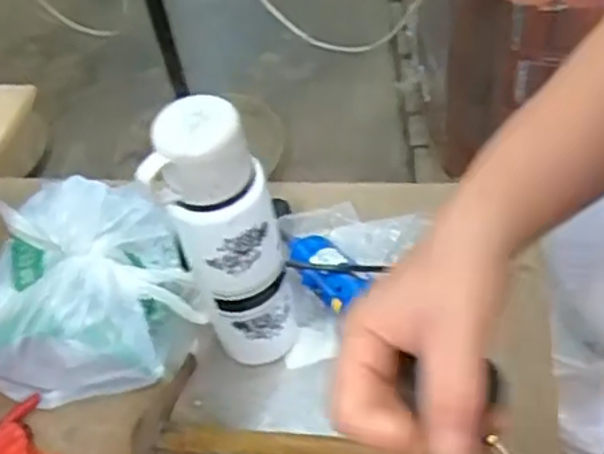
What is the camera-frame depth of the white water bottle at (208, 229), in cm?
59.9
